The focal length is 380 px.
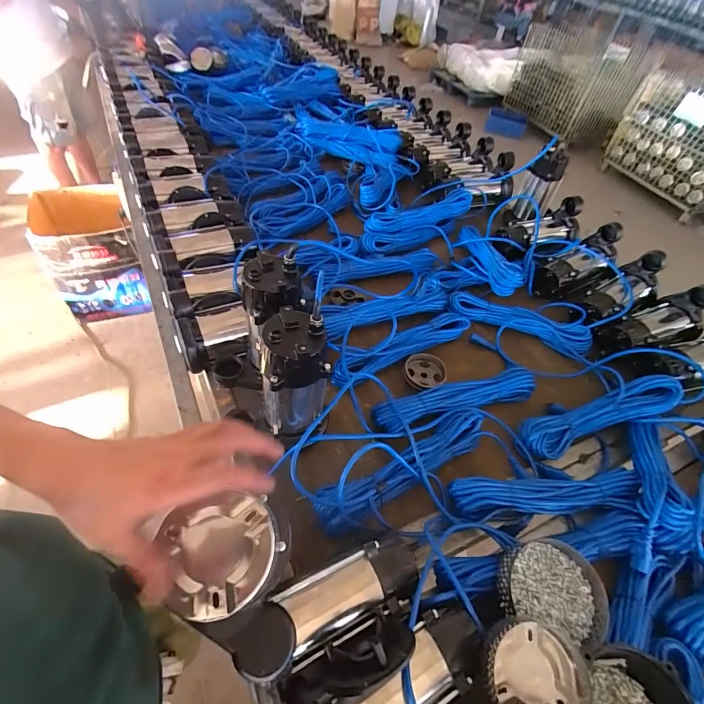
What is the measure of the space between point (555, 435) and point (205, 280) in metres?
0.78

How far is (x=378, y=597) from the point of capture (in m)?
0.49

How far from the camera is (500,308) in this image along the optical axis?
950 millimetres

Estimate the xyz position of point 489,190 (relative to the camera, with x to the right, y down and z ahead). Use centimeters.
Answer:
(47.7, -55.9, 132.1)

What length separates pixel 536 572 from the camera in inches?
21.20

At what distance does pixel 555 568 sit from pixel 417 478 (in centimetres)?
22.6

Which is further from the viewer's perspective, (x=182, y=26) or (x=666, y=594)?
(x=182, y=26)

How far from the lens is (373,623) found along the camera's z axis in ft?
1.52

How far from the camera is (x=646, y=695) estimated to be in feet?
1.55

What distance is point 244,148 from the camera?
1380mm

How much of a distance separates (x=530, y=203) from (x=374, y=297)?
2.317ft

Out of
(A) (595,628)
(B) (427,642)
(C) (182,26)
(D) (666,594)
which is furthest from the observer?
(C) (182,26)

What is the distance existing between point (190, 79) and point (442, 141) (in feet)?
3.51

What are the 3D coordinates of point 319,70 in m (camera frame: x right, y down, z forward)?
(-0.148, -1.291, 1.743)

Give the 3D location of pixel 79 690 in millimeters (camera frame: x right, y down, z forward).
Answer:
(-206, 255, 287)

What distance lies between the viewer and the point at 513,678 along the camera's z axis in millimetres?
436

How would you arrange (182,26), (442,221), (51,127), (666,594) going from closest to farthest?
(666,594) → (442,221) → (51,127) → (182,26)

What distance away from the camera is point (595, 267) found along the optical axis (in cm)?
106.4

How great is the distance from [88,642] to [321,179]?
1.21 m

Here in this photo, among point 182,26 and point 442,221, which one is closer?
point 442,221

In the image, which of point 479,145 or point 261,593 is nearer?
point 261,593

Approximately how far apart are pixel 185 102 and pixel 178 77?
0.35 metres

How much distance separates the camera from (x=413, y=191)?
136.2 centimetres
